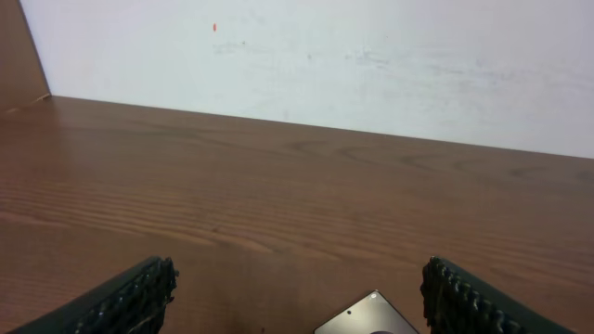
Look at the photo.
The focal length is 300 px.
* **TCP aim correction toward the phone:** right by 63 mm, then down by 156 mm
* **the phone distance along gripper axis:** 104 mm
